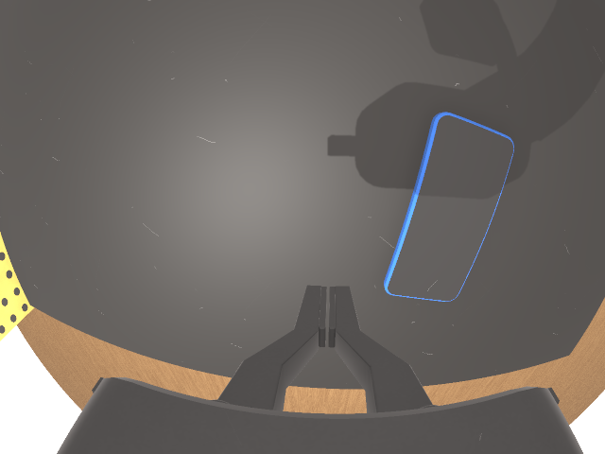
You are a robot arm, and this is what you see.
What's the approach-axis offset to the phone seen at (449, 208) from the fingertips (inches)? A rough figure will do.
4 inches.

Would the gripper have to move left or right to meet the phone seen at (449, 208)?
Right.

What two moves in the plane normal to the approach direction would put the TCP in line with the point at (214, 26) (inches)? A rough figure will do.
Left: 3 inches, then up: 5 inches.

